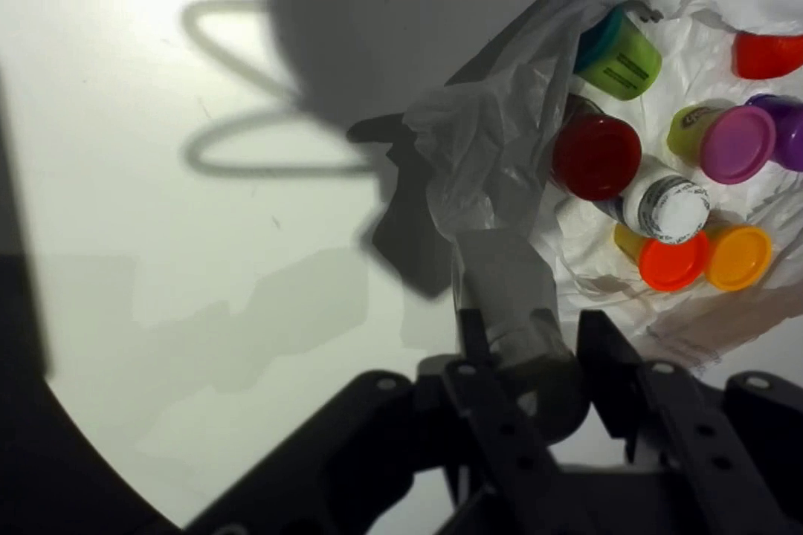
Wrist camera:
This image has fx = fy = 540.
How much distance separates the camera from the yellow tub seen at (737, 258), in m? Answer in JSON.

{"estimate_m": 0.400}

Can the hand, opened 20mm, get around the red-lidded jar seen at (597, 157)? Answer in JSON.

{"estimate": false}

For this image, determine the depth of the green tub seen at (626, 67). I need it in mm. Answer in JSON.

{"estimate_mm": 335}

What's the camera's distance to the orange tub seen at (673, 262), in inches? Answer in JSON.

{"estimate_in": 15.2}

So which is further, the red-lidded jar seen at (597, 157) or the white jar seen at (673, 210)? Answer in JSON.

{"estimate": "white jar"}

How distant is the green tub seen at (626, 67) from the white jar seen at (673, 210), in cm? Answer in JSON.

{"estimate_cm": 9.3}

